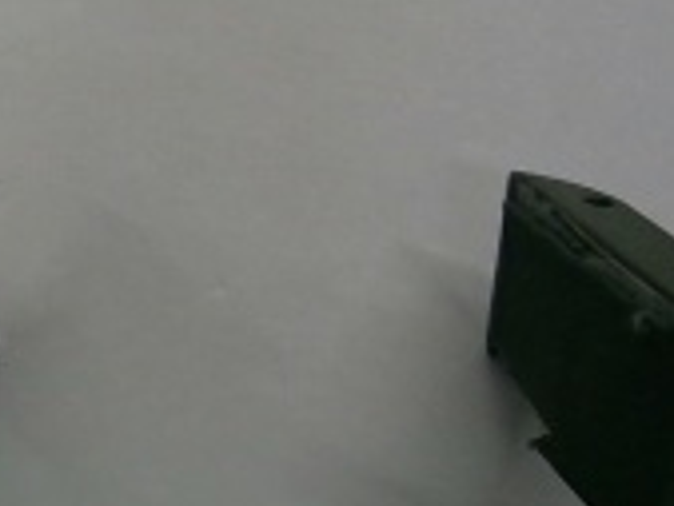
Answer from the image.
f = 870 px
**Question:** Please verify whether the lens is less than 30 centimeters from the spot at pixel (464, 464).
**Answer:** yes

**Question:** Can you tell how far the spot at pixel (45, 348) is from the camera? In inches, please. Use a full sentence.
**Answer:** The spot at pixel (45, 348) lies at roughly 4.2 inches from the camera.

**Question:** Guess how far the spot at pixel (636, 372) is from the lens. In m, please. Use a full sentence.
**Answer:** Seen from the camera, the spot at pixel (636, 372) lies at a depth of 0.078 meters.

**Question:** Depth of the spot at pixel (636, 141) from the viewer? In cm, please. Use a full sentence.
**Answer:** Measured from the camera, the spot at pixel (636, 141) is 13.3 centimeters away.

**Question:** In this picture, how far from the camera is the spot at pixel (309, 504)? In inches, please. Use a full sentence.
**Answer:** Looking through the camera, the spot at pixel (309, 504) is about 4.2 inches away.

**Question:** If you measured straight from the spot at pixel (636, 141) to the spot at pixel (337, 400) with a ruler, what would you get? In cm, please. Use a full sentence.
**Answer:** From the spot at pixel (636, 141) to the spot at pixel (337, 400) it is 5.9 centimeters.

